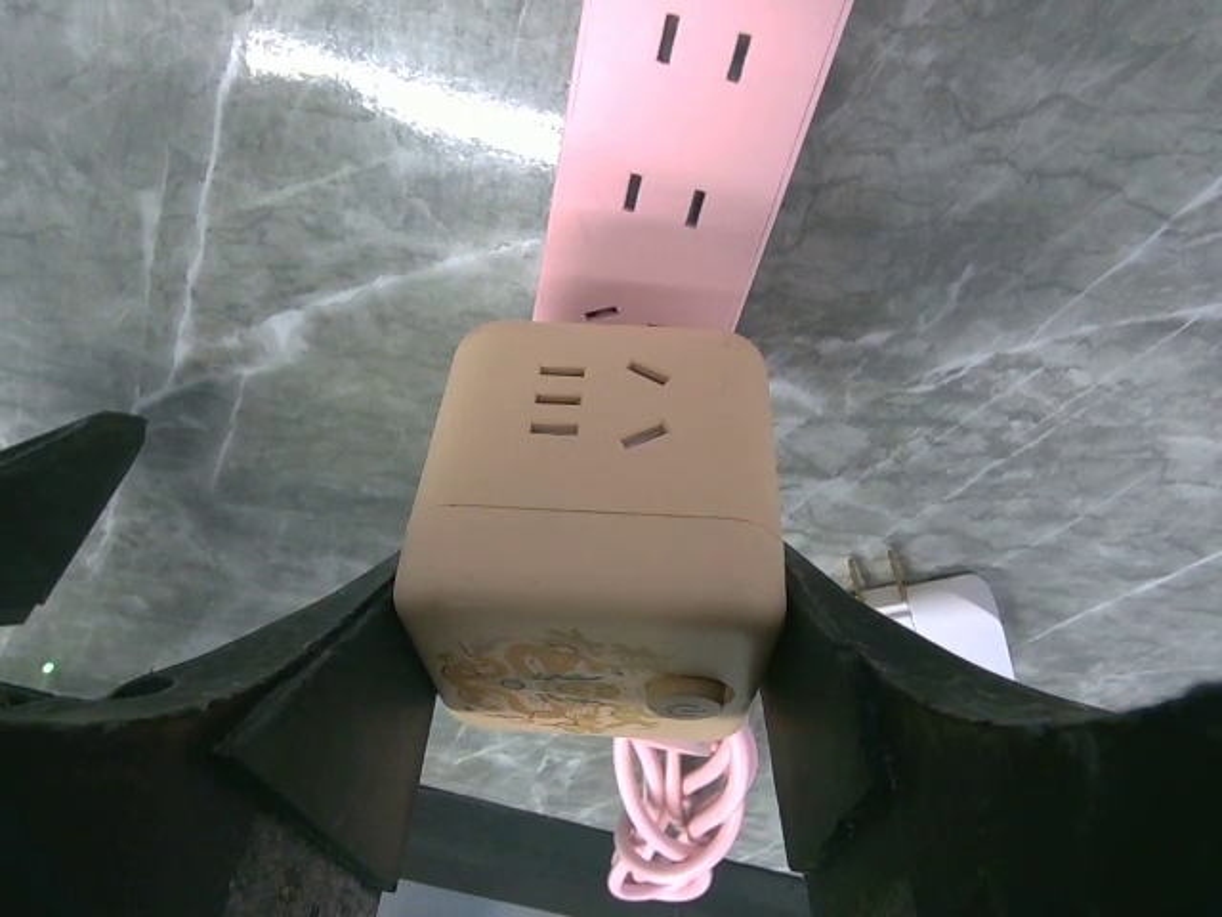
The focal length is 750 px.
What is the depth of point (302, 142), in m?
0.176
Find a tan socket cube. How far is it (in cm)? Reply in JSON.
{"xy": [592, 581], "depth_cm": 10.3}
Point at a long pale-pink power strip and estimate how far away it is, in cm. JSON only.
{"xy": [694, 94], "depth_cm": 13.3}
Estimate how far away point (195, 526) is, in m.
0.272
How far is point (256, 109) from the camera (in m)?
0.172
